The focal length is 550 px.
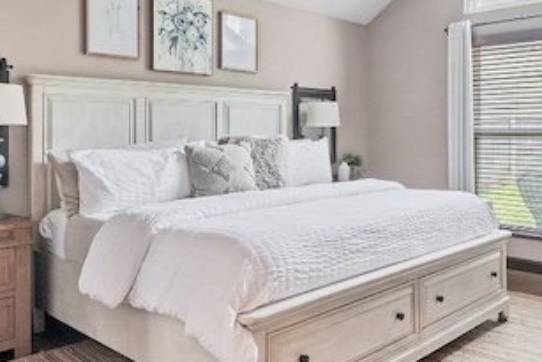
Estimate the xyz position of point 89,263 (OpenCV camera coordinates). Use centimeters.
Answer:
(-84, 38, 293)

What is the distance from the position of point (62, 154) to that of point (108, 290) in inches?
44.7

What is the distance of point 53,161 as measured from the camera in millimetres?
3521

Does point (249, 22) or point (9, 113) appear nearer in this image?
point (9, 113)

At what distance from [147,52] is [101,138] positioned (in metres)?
0.74

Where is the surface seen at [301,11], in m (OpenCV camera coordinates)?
(0.29, -1.59, 5.09)

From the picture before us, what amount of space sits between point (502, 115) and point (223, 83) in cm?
243

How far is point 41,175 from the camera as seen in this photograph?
3.74 metres

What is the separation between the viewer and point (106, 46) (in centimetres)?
401

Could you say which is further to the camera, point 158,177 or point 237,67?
point 237,67

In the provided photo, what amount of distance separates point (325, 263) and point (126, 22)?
2.56m

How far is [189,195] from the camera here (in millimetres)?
3624

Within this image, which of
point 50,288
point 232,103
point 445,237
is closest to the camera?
point 445,237

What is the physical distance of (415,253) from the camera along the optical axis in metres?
2.80

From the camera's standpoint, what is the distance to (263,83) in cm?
488

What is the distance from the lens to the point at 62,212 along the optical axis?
3481mm

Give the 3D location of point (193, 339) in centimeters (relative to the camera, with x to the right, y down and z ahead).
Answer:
(-29, 64, 242)

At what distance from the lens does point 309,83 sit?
5.21 m

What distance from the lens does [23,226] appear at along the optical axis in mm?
3398

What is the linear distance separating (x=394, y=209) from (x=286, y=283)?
0.91 metres

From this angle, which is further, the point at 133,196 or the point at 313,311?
the point at 133,196

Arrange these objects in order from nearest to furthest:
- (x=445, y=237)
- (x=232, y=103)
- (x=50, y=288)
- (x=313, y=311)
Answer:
(x=313, y=311)
(x=445, y=237)
(x=50, y=288)
(x=232, y=103)

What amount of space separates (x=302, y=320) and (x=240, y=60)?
9.54 ft
